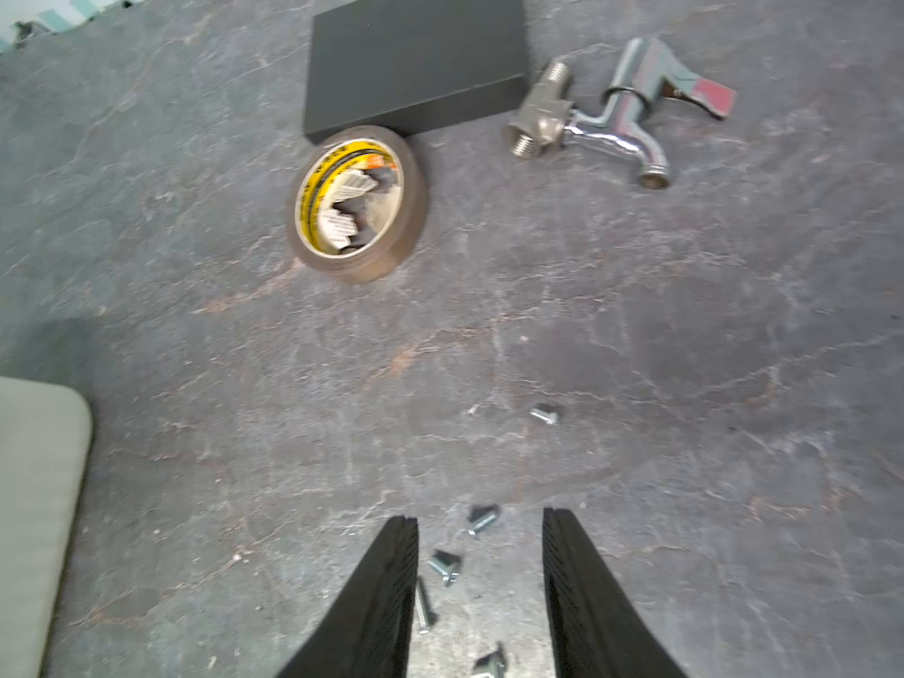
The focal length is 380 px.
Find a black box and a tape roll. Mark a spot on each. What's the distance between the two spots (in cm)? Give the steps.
Black box: pixel (414, 64), depth: about 26.0 cm
Tape roll: pixel (357, 201), depth: about 27.3 cm
Difference in the image plane: about 9.3 cm
Depth difference = 27.3 - 26.0 = 1.3 cm
Total distance = sqrt(difference in the image plane^2 + depth difference^2) = sqrt(9.3^2 + 1.3^2) = 9.4 cm
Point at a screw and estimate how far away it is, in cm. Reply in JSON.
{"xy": [444, 563], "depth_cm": 20.4}
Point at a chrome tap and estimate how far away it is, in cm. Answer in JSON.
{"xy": [651, 76], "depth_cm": 21.2}
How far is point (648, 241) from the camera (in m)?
0.21
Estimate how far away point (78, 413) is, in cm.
29.1
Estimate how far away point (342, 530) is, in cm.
22.4
